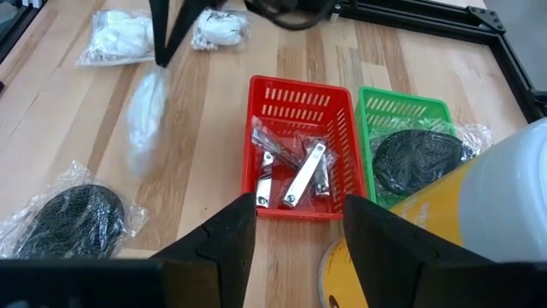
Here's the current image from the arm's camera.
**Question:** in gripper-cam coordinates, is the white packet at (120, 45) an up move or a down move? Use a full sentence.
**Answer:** In the camera picture, the vertical way to aim at the white packet at (120, 45) is up.

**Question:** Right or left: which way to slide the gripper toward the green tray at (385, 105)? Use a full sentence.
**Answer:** Relative to my fingers, the green tray at (385, 105) is on my right.

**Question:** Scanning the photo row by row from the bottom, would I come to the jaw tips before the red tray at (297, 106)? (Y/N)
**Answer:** Y.

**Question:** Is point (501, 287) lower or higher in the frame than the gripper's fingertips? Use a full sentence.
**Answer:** Point (501, 287) is lower in the frame.

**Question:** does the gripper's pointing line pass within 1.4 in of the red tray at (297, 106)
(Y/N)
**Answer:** Y

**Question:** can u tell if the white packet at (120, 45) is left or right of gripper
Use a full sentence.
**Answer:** To center on the white packet at (120, 45), the arm must translate left.

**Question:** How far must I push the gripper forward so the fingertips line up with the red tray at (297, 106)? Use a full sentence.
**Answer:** In the pointing direction, the distance still to close between the jaws and the red tray at (297, 106) is 9.2 in.

